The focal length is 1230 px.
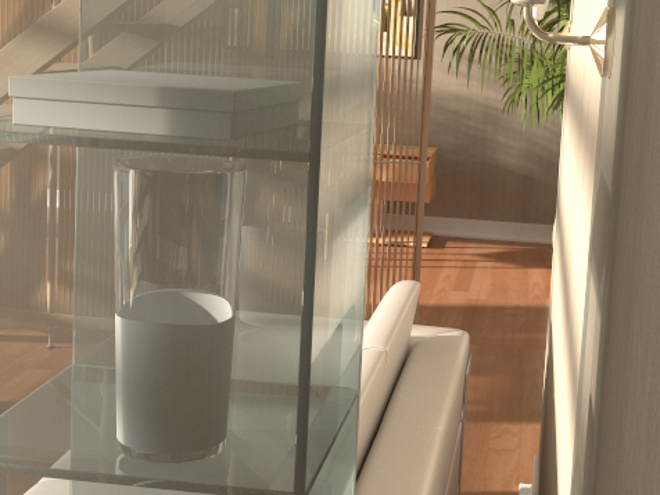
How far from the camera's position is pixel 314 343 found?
1.14 m

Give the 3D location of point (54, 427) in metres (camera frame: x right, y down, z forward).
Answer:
(-0.26, 0.17, 1.19)

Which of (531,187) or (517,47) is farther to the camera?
(531,187)

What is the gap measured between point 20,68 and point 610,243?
581mm

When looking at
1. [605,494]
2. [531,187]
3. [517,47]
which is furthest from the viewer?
[531,187]

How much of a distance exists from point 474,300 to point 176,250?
5.32m

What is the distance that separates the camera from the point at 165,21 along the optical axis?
1.10 meters

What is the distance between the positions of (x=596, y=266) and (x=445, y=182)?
6870 millimetres

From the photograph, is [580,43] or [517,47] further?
[517,47]

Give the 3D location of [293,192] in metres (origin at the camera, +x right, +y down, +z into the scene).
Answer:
(-0.03, -0.05, 1.11)

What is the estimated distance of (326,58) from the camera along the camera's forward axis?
1.09m

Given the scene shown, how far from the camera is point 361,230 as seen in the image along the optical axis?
4.60ft

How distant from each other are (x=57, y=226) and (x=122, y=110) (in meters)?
0.13

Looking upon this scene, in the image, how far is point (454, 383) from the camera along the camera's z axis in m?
2.91

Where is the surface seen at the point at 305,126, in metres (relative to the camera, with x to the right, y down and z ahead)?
(-0.02, -0.11, 1.10)

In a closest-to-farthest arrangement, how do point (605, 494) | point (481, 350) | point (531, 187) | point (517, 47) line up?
point (605, 494)
point (481, 350)
point (517, 47)
point (531, 187)

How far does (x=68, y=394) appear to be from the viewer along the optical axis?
118 centimetres

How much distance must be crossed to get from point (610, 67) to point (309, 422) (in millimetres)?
530

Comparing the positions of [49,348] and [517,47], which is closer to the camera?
[49,348]

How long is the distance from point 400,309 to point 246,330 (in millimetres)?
1768

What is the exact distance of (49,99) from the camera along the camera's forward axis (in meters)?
1.13

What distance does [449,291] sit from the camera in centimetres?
655

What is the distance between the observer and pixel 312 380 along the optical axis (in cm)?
115
